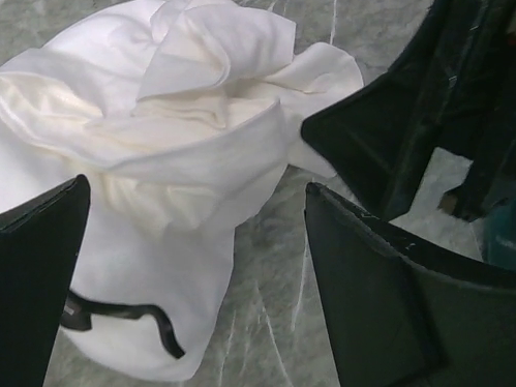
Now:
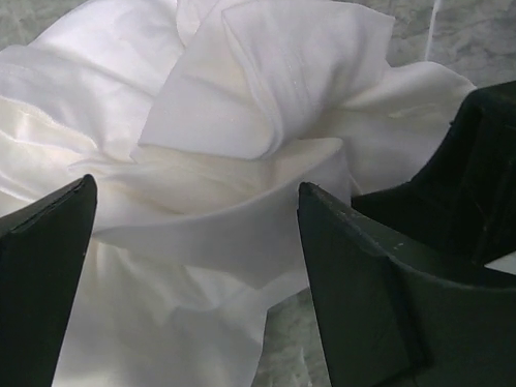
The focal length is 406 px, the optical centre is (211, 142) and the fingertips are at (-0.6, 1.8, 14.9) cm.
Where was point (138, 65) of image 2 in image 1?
[125, 64]
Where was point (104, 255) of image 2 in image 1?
[114, 186]
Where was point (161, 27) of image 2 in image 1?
[141, 39]
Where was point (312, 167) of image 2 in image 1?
[259, 115]
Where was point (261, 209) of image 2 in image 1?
[225, 143]
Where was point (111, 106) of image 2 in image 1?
[108, 90]
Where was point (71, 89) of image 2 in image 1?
[81, 77]
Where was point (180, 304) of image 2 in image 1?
[171, 222]
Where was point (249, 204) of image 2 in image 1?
[216, 139]
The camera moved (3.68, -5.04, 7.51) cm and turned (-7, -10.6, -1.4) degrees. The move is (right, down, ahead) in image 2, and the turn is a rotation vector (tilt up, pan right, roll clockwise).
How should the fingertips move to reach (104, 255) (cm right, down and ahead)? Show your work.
Same point in image 1: (114, 186)
Lens distortion: small
Corrected for the turn = (114, 186) rotated by (7, 10.6, 1.4) degrees = (191, 134)
Disparity in y = 134 - 255 = -121 px
Pixels from centre = 134 - 142 = -8 px
Depth = (focal length * move down - pixels from centre * move ahead) / disparity = (406 * (-5.04) - (-8) * 7.51) / (-121) = (-2046.24 - (-60.08)) / (-121) = -1986.16 / (-121) = 16.4 cm
Right of the camera = (x - centre x) * depth / focal length = (104 - 211) * 16.4 / 406 = -4.3 cm
Down from the camera = (y - centre y) * depth / focal length = (255 - 142) * 16.4 / 406 = 4.6 cm
Offset = (right, down, depth) - fingertips = (-4.3, 4.6, 16.4) - (-0.6, 1.8, 14.9) = (-3.7, 2.8, 1.5) cm
Between the fingers? no
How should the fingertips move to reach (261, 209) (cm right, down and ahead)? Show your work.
Same point in image 1: (225, 143)
Lens distortion: small
Corrected for the turn = (225, 143) rotated by (7, 10.6, 1.4) degrees = (303, 94)
Disparity in y = 94 - 209 = -115 px
Pixels from centre = 94 - 142 = -48 px
Depth = (focal length * move down - pixels from centre * move ahead) / disparity = (406 * (-5.04) - (-48) * 7.51) / (-115) = (-2046.24 - (-360.48)) / (-115) = -1685.76 / (-115) = 14.7 cm
Right of the camera = (x - centre x) * depth / focal length = (261 - 211) * 14.7 / 406 = 1.8 cm
Down from the camera = (y - centre y) * depth / focal length = (209 - 142) * 14.7 / 406 = 2.4 cm
Offset = (right, down, depth) - fingertips = (1.8, 2.4, 14.7) - (-0.6, 1.8, 14.9) = (2.4, 0.6, -0.2) cm
Between the fingers? maybe
